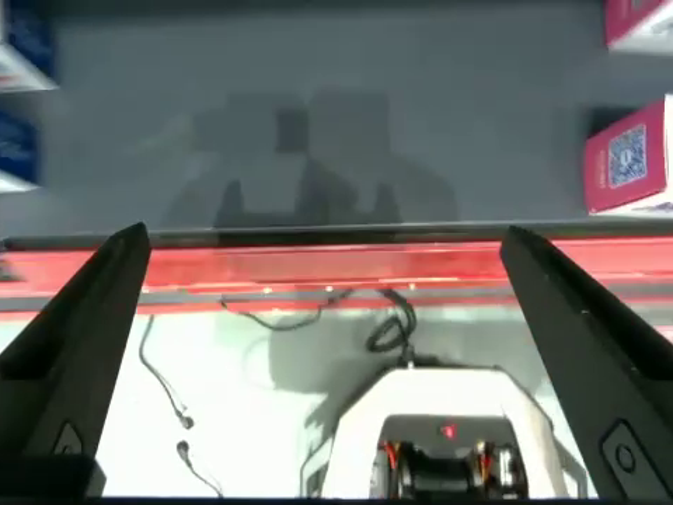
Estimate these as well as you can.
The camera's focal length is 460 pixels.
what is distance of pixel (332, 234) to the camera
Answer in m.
0.258 m
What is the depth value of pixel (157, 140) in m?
0.258 m
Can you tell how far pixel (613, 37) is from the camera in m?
0.280 m
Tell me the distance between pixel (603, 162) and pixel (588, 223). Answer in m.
0.034 m
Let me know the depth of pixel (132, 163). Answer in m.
0.255 m
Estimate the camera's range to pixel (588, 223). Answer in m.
0.270 m
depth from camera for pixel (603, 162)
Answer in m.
0.261 m
